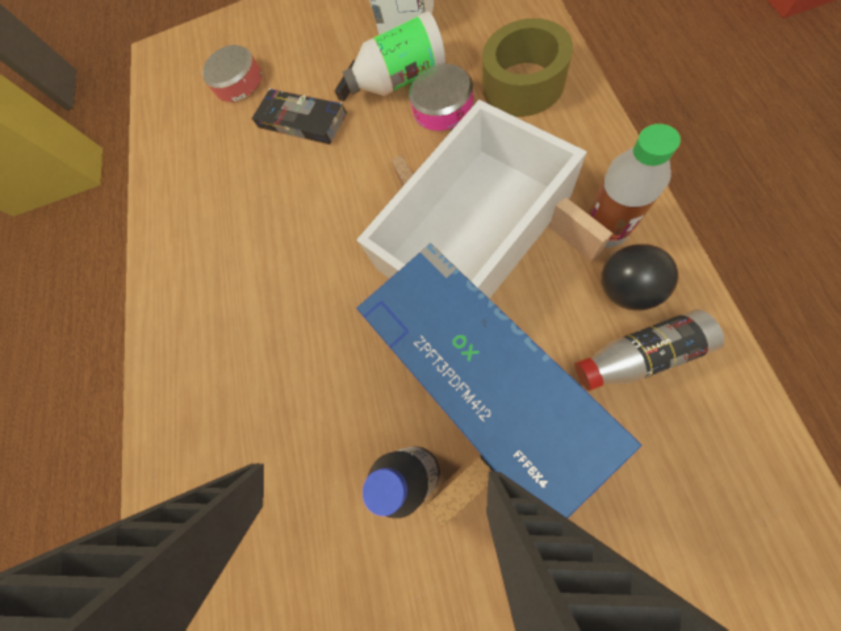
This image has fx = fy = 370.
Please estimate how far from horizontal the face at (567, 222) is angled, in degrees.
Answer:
~89 degrees.
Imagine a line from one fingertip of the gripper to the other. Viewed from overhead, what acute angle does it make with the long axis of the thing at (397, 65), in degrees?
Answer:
~25 degrees.
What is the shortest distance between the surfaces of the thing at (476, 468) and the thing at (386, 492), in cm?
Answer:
~0.7 centimetres.
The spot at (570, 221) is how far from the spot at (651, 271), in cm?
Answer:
~9.5 centimetres.
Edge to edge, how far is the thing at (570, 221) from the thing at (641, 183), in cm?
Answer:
~0.6 centimetres.
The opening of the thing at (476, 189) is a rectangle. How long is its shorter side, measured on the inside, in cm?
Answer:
~11.7 centimetres.
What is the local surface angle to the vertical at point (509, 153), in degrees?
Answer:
~0 degrees.
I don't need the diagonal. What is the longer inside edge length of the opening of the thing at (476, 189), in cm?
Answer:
~19.4 centimetres.
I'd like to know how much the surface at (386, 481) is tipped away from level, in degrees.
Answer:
~0 degrees.
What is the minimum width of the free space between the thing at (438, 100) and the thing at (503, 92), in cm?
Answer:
~1.5 centimetres.
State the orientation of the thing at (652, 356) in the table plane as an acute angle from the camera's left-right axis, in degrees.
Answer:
~20 degrees.
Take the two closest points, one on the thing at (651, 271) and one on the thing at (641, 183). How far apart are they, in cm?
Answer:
~1.9 centimetres.
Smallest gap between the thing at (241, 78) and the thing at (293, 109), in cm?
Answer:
~4.1 centimetres.
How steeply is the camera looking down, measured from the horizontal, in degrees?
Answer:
~70 degrees.
